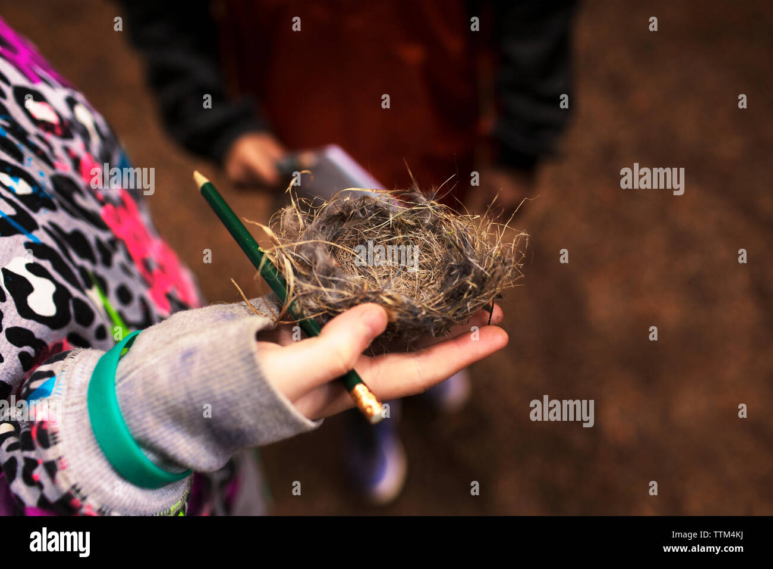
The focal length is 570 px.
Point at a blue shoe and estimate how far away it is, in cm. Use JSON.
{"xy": [377, 457], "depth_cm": 72.3}
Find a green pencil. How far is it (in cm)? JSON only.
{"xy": [281, 291], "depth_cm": 33.0}
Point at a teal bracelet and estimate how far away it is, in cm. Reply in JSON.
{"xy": [118, 427], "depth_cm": 27.1}
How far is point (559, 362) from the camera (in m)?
0.828
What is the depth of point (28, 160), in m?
0.318
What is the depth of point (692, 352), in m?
0.819
